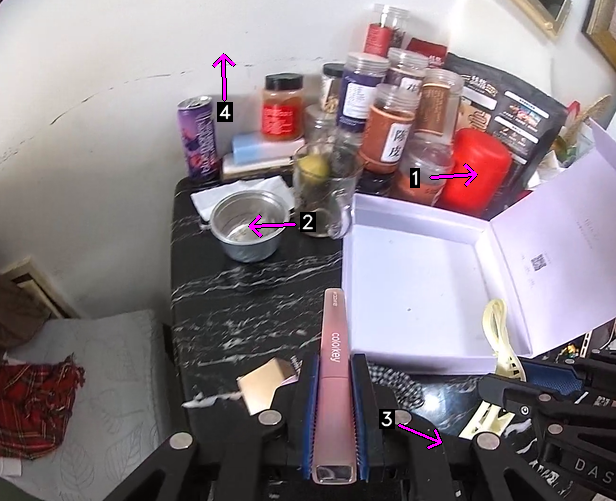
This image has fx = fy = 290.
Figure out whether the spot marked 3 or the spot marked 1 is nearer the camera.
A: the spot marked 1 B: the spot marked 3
B: the spot marked 3
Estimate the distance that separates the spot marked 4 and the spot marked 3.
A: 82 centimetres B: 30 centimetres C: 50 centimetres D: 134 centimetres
C: 50 centimetres
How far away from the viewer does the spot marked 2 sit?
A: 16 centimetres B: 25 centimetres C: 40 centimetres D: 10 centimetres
C: 40 centimetres
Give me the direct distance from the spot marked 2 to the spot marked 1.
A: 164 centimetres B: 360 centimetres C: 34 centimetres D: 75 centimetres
C: 34 centimetres
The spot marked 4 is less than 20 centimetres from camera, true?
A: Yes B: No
B: No
